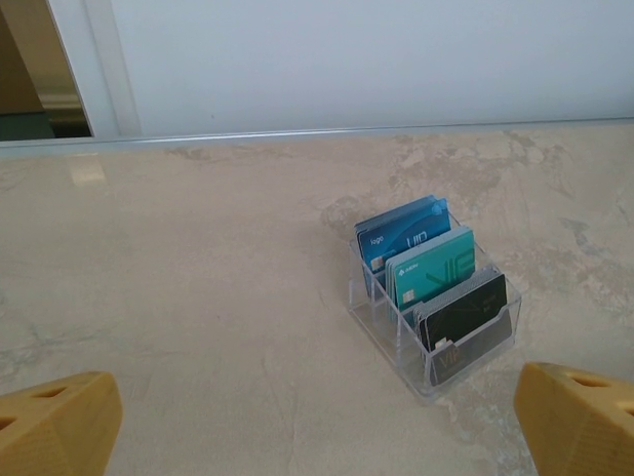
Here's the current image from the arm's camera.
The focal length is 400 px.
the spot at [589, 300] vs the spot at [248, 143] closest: The spot at [589, 300].
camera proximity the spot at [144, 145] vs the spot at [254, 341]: The spot at [254, 341].
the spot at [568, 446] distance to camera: 0.077 meters.
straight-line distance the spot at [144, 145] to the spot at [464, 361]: 0.417 meters.
